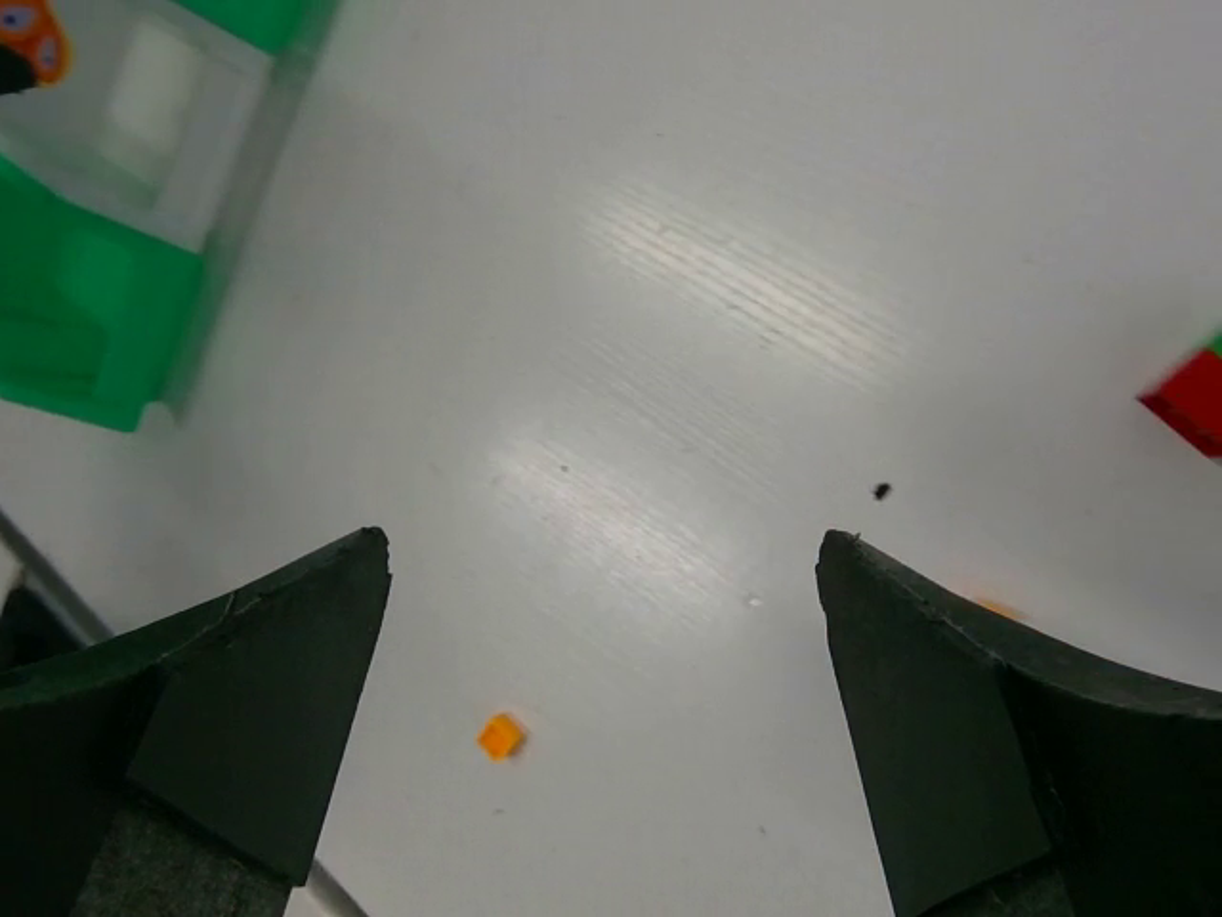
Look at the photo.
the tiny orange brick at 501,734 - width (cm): 2.2
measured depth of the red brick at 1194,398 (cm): 23.6
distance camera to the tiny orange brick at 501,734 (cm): 37.0
